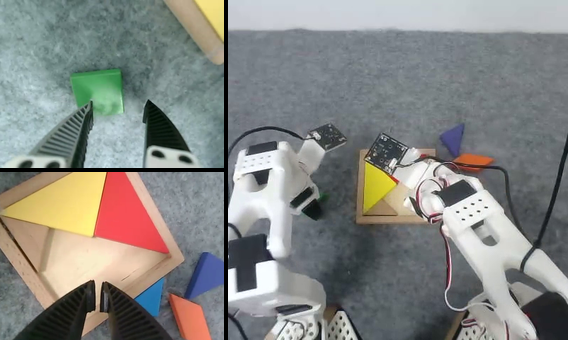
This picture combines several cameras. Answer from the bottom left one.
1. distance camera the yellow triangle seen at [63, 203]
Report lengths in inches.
roughly 5.9 inches
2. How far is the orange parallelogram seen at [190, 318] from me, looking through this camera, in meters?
roughly 0.182 meters
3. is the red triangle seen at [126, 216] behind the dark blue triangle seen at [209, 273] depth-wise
nope
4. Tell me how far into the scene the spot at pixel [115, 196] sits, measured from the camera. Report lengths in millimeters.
roughly 159 millimeters
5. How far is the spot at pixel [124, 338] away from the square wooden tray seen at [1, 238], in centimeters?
roughly 11.1 centimeters
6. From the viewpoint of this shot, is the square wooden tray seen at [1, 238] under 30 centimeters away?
yep
